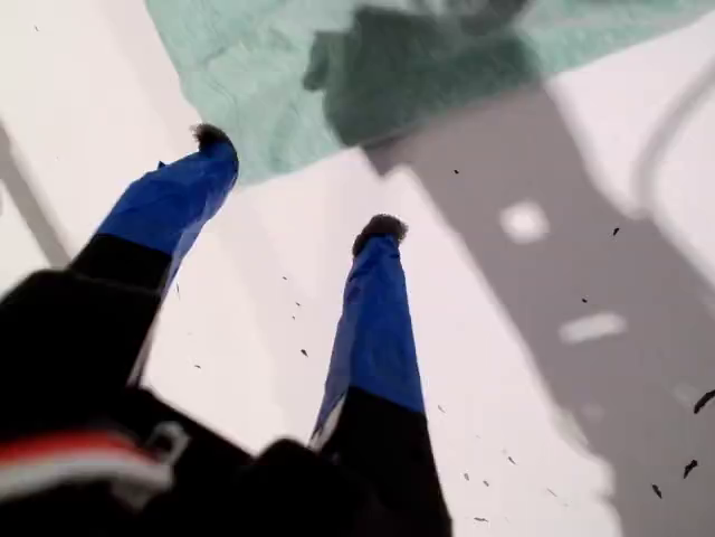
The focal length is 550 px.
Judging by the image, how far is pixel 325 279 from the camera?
23.7 centimetres
